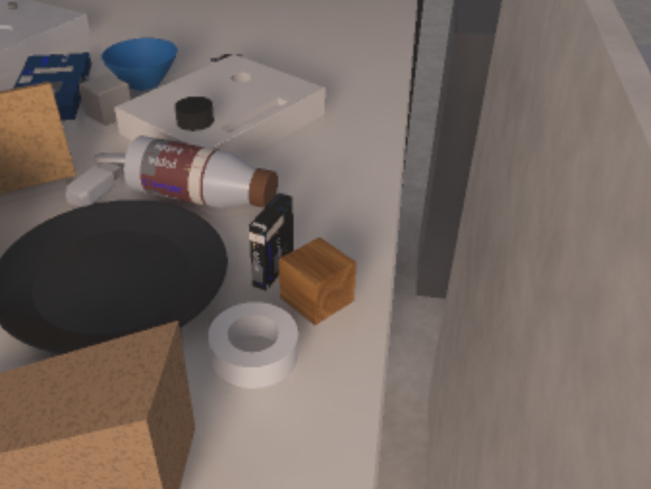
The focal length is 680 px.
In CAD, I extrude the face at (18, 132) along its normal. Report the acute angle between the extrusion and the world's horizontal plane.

19°

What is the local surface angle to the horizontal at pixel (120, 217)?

21°

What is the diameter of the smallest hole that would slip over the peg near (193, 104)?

3.4 cm

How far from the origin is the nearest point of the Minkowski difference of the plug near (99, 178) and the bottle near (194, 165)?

2.0 cm

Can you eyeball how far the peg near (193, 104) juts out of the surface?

1.7 cm

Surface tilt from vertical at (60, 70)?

90°

